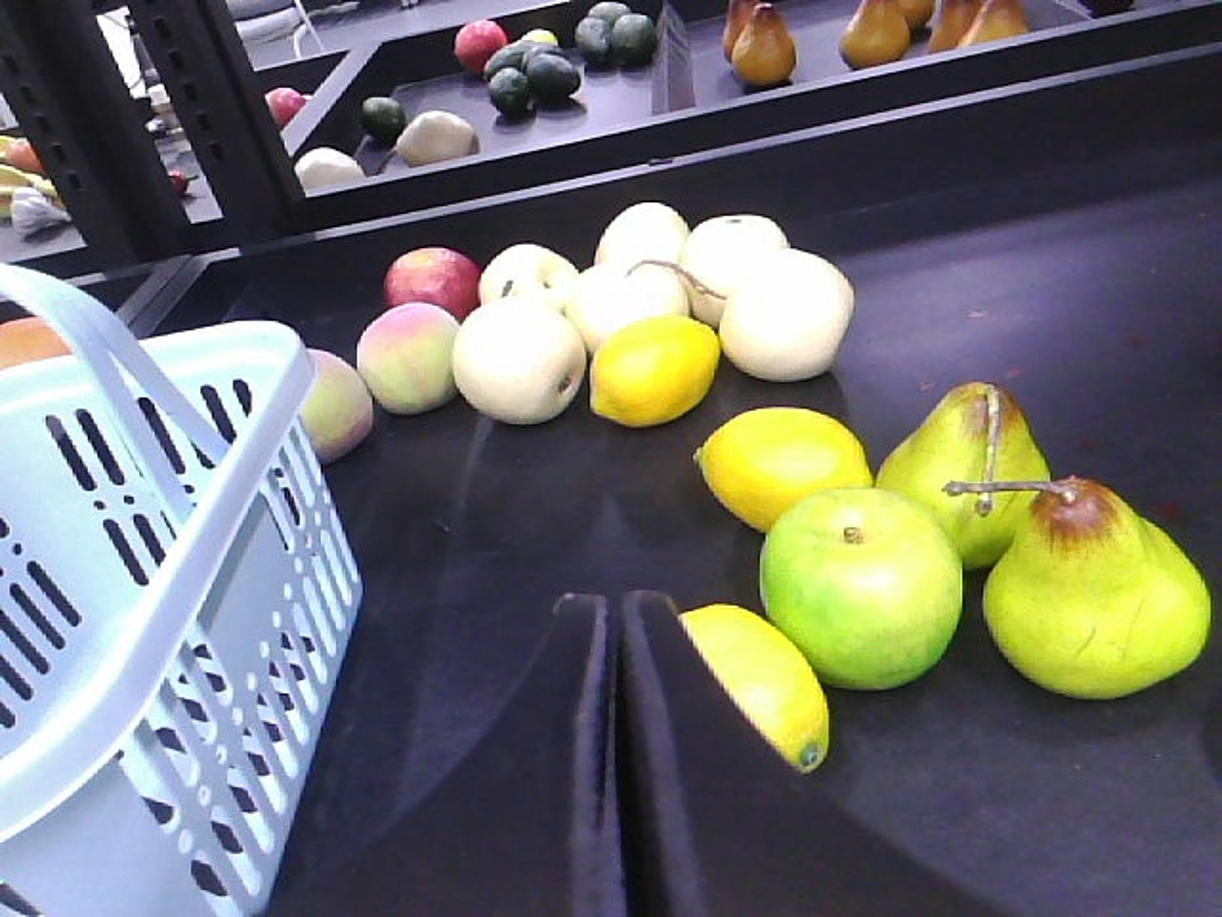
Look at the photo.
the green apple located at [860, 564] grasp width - 8cm
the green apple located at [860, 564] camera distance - 36cm
